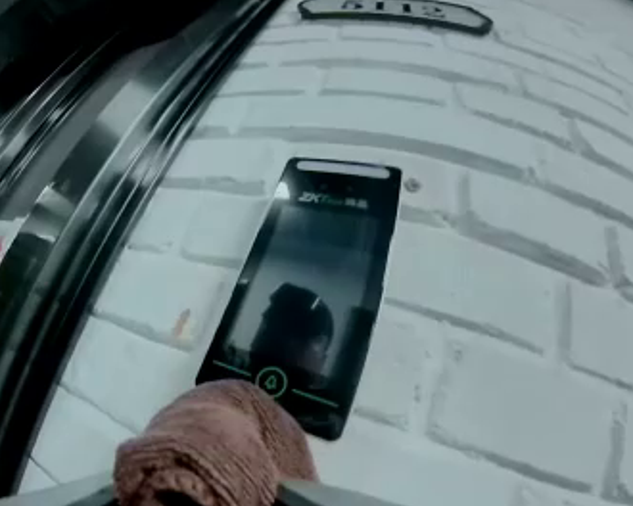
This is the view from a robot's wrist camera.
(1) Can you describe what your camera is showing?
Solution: A black ZKTeco access-control panel with a dark, reflective screen is mounted on a white brick wall beside a dark, shiny frame, with a reddish-brown cloth held in front of it and a number plate above.
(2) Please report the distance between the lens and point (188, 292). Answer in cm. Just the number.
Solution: 17.5
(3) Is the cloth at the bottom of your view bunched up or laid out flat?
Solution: Bunched up
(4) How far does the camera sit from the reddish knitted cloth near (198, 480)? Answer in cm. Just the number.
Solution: 5.4
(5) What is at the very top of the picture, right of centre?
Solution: A number plate reading 5112
